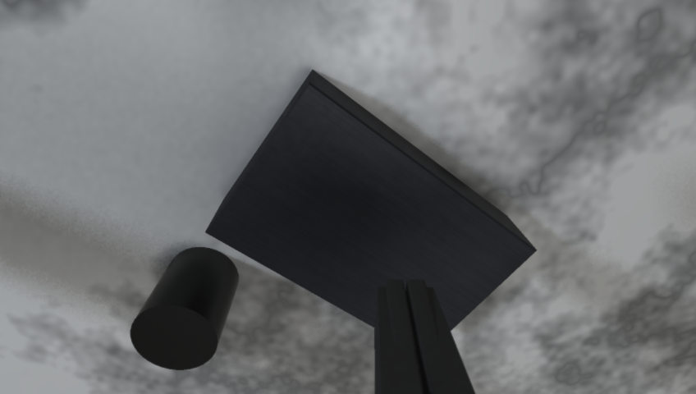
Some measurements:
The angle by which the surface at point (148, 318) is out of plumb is 90 degrees.
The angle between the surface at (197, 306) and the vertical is 0 degrees.
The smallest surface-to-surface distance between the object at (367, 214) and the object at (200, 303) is 28 mm.
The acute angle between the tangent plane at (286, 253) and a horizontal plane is 0 degrees.
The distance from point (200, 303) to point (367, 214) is 82 mm.
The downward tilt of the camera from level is 65 degrees.
